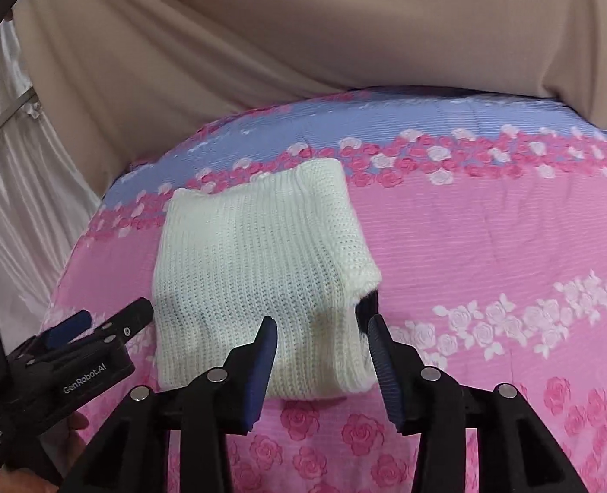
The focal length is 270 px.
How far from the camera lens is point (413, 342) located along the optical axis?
0.688ft

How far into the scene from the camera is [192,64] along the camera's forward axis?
44.3cm

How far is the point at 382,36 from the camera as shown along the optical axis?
0.31 metres

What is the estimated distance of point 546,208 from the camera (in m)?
0.24

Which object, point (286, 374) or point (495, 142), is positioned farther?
point (495, 142)

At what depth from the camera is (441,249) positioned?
0.829 ft

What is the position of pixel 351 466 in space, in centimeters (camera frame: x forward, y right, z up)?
(16.1, 3.6, -17.8)

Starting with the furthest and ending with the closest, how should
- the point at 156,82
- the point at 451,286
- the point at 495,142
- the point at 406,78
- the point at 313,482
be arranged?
the point at 156,82 > the point at 406,78 > the point at 495,142 > the point at 451,286 > the point at 313,482

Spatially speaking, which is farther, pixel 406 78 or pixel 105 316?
pixel 406 78

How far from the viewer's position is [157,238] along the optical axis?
15.23 inches

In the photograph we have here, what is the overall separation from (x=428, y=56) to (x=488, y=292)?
382mm

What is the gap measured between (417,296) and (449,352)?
62mm

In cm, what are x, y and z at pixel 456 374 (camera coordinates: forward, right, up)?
(18.2, 13.0, -10.9)

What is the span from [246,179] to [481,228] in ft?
1.11

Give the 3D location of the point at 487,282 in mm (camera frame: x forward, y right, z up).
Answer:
(218, 181, -34)

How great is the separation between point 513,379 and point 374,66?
50.3cm

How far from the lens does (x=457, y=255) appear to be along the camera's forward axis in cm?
24.4

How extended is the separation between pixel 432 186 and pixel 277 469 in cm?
35.5

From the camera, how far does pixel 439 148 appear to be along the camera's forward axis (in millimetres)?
343

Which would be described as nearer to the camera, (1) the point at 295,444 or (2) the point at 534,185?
(1) the point at 295,444

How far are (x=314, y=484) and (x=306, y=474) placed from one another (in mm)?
12

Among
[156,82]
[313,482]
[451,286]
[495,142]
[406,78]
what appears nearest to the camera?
[313,482]

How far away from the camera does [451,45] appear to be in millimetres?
289
